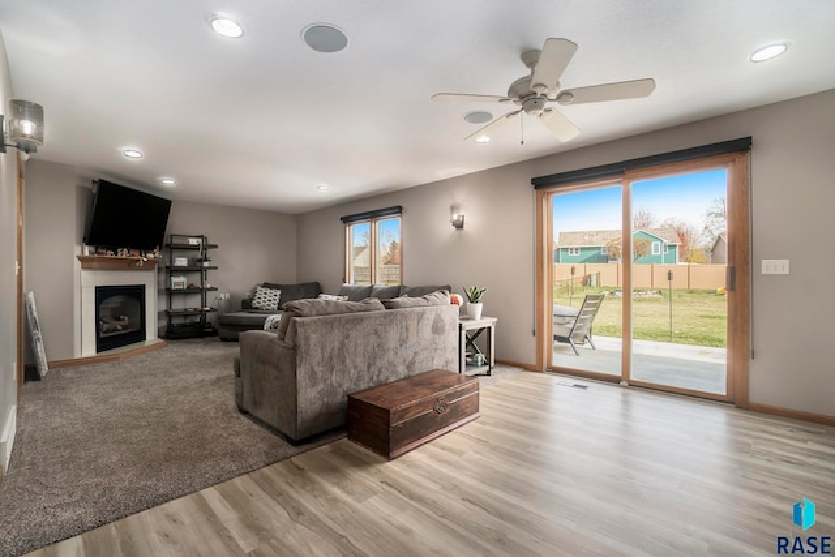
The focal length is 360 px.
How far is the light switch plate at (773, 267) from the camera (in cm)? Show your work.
Endpoints: (761, 267), (789, 267)
True size: about 23.5 cm
Apparent size = 789 - 761 = 28 px
Distance from the camera = focal length * true size / apparent size = 360 * 23.5 / 28 = 302.1 cm
